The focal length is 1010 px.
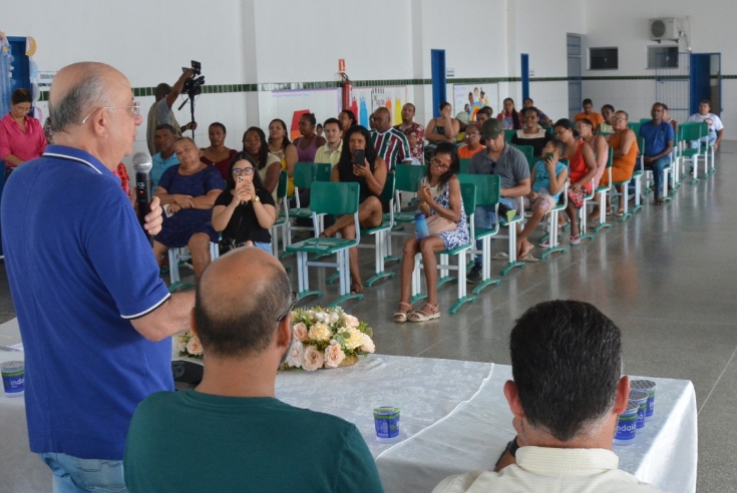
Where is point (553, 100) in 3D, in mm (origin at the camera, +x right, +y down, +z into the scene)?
(3953, -3135, 21344)

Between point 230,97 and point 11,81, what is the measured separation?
2960 millimetres

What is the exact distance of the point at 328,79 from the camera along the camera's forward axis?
13.5 metres

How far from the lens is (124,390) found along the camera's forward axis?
249 cm

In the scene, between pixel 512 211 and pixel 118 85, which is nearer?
pixel 118 85

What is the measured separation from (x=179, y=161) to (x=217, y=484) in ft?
21.4

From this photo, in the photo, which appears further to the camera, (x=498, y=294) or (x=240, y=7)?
(x=240, y=7)

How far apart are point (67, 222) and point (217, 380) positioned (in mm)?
622

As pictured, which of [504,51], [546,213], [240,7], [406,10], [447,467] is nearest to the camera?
[447,467]

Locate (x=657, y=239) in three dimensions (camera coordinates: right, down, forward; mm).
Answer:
(2887, -64, 9869)

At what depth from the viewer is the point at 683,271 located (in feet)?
27.2

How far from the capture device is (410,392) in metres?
3.13

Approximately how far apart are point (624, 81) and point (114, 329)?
21508mm

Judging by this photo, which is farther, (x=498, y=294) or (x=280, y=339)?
(x=498, y=294)

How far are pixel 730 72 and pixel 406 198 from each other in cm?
1145

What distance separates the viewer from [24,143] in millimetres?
8806

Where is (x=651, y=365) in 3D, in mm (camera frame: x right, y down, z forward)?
(1608, 679, 5627)

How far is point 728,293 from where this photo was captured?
7402 millimetres

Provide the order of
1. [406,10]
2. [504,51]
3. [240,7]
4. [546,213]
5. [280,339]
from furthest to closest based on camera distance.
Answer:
1. [504,51]
2. [406,10]
3. [240,7]
4. [546,213]
5. [280,339]

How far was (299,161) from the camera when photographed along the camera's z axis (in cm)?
1015

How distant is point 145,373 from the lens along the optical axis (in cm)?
254

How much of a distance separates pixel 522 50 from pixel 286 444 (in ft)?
61.6

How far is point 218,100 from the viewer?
11775mm
